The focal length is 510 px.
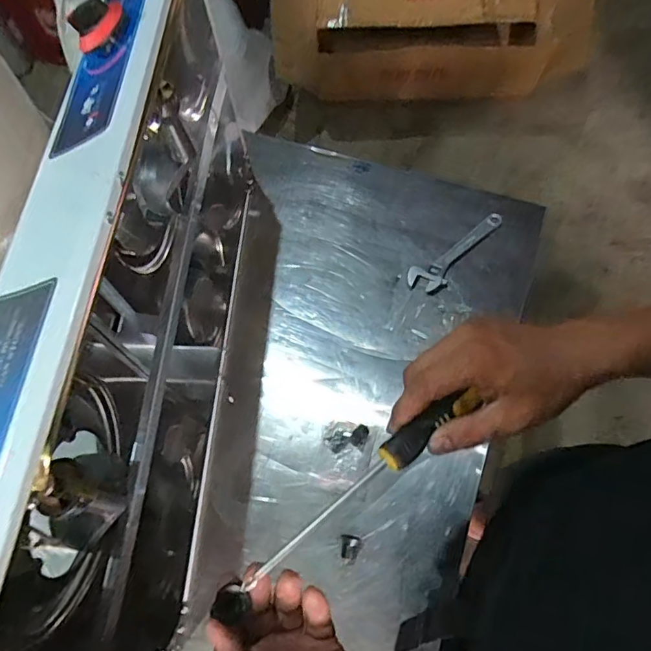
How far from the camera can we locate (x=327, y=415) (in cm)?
71.9

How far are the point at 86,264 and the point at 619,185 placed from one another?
1824 mm

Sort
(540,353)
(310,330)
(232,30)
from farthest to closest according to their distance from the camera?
(232,30) → (310,330) → (540,353)

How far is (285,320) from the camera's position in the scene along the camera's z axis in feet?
2.57

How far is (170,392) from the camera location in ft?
2.81

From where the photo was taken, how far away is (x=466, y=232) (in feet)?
2.69

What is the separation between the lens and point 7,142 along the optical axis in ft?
3.64

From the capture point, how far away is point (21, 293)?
0.39 metres

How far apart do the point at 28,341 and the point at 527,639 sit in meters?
0.41

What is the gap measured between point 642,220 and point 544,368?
1611 mm

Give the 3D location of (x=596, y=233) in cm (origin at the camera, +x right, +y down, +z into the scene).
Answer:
(89.0, -30.0, 168.4)

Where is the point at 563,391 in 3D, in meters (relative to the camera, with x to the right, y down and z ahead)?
(0.162, 0.045, 0.351)

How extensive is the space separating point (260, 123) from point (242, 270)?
1322mm

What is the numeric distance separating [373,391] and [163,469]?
344mm

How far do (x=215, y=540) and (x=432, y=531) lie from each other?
0.27 metres

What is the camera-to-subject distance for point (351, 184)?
0.89 metres

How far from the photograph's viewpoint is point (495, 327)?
0.36 metres

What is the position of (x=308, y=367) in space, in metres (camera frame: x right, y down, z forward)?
(-0.025, 0.061, 0.752)

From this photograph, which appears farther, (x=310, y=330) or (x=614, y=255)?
(x=614, y=255)

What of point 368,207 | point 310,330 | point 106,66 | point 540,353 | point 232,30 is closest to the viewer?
point 540,353

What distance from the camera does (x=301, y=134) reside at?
2.07 meters

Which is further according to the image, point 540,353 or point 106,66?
point 106,66
